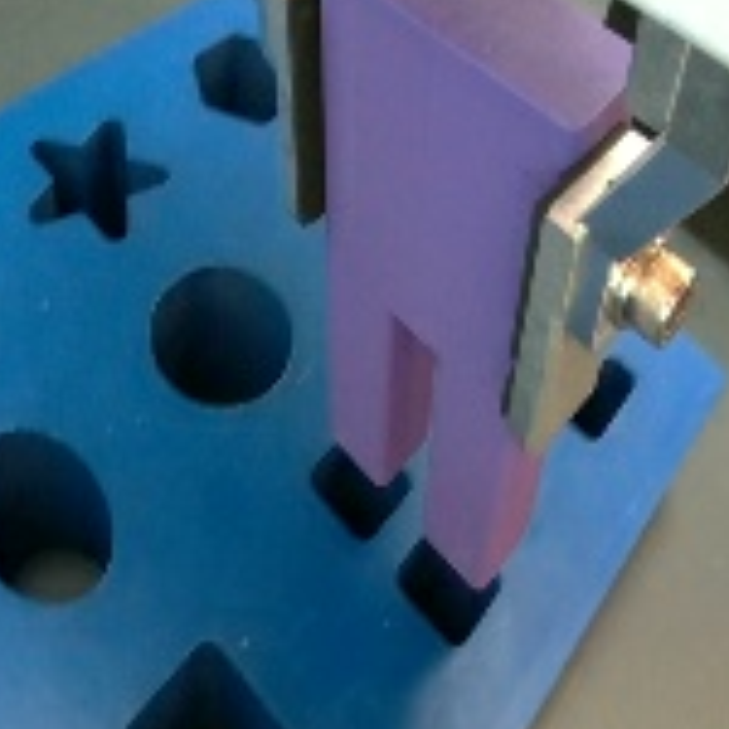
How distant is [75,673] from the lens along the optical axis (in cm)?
17.7

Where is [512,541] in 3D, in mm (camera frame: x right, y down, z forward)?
(36, 33, 184)

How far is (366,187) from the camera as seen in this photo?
15.1 cm

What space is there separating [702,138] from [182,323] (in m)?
0.19

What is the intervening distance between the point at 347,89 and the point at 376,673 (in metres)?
0.11

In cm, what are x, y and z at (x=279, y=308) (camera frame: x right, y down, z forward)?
(-2.7, -1.3, 24.7)

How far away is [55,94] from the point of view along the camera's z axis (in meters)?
0.28

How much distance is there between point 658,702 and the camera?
0.25 meters

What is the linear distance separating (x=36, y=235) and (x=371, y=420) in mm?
125

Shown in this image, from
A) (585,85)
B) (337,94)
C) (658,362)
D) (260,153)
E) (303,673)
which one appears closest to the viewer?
(585,85)

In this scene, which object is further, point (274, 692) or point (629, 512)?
point (629, 512)

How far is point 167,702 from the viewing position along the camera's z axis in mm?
186

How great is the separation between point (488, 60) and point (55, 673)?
14.1 centimetres

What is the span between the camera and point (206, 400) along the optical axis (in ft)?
0.92

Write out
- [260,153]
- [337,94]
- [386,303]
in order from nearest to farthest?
1. [337,94]
2. [386,303]
3. [260,153]

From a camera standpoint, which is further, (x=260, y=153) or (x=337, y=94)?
(x=260, y=153)

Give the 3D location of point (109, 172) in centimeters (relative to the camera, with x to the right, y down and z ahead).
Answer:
(-9.3, -5.2, 28.4)

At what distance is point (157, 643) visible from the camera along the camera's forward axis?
18.4cm

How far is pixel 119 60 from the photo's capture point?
0.29 meters

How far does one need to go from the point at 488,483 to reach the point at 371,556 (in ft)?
0.17

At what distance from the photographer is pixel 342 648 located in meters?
0.19

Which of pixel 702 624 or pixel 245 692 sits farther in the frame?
pixel 702 624

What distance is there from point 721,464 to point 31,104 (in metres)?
0.28
